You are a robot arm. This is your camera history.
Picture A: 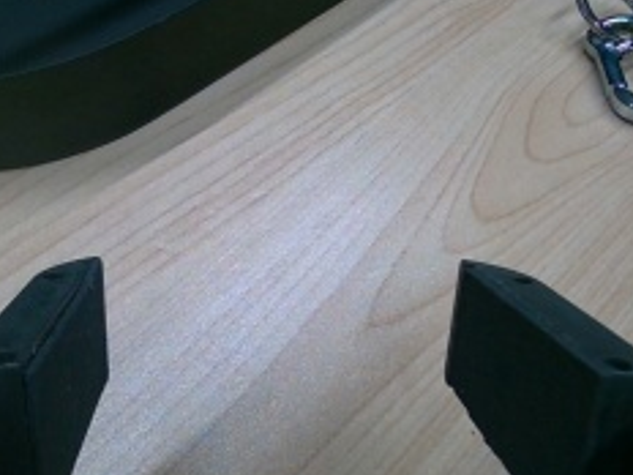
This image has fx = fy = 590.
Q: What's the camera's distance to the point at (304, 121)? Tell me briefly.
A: About 7.2 in.
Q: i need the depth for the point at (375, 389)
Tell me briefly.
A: Roughly 5.2 in.
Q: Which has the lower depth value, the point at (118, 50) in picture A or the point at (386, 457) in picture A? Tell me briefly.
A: Looks like the point at (386, 457) in picture A.
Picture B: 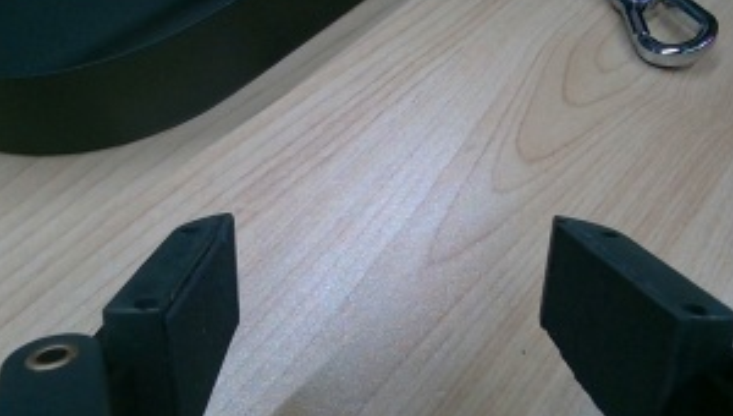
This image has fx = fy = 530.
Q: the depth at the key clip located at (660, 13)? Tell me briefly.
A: 7.8 in.
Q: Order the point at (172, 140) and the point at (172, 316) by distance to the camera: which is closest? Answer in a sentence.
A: That would be the point at (172, 316).
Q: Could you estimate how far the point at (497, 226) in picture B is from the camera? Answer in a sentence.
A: Its depth is about 5.7 in.
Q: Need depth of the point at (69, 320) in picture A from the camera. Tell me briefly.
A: Around 2.9 in.
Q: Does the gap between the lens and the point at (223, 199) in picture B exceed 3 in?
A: Yep.
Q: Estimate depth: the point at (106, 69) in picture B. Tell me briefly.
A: About 5.8 in.
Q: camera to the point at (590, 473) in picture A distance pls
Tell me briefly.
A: About 2.8 in from the camera.
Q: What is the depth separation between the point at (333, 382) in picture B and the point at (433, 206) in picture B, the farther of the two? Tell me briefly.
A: Roughly 1.1 in.
